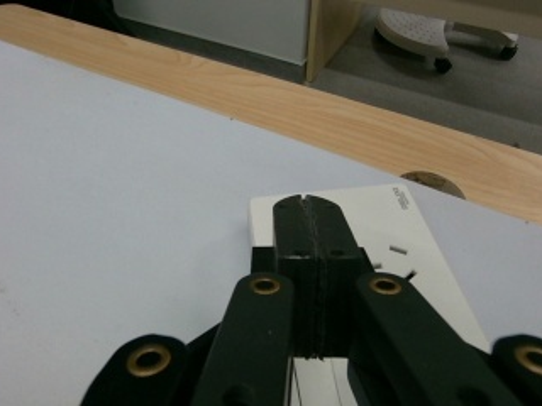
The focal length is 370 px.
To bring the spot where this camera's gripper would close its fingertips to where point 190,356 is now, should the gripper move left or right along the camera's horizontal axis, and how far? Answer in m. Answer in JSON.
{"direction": "left", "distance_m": 0.022}

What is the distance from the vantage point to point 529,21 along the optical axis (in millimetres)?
1016

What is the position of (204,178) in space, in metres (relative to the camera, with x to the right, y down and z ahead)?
(-0.042, -0.015, 0.231)

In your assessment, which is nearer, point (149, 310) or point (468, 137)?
point (149, 310)

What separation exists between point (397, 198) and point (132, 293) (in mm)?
140

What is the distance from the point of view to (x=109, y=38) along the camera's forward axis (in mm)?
402

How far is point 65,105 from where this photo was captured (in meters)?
0.28

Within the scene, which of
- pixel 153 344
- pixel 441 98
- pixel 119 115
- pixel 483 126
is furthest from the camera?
pixel 441 98

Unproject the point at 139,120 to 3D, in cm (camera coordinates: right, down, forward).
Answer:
(-9.7, -6.0, 27.0)

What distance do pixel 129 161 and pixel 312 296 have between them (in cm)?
19.7

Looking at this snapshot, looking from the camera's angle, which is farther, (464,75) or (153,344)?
(464,75)

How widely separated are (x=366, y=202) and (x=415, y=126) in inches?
5.92

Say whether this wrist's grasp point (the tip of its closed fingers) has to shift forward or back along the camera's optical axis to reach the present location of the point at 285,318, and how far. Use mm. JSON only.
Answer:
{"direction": "back", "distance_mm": 50}

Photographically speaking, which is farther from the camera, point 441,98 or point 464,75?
point 464,75

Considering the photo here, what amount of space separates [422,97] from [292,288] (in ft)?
5.05

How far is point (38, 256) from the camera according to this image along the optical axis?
0.633ft

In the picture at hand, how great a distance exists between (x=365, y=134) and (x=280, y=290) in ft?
0.80

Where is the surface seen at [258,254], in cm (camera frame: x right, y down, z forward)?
(-0.3, 1.3, 9.0)

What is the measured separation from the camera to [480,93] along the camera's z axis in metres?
1.44

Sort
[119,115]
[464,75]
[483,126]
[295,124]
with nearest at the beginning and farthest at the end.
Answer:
[119,115] < [295,124] < [483,126] < [464,75]

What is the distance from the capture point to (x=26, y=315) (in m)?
0.17

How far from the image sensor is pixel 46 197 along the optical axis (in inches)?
8.68

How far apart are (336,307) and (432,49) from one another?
1689 mm

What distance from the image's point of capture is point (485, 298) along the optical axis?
0.18 m

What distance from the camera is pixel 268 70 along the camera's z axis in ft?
4.93

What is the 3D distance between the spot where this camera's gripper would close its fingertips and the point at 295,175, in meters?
0.12

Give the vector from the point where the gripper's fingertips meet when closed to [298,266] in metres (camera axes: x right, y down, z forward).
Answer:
(-0.003, 0.005, -0.034)
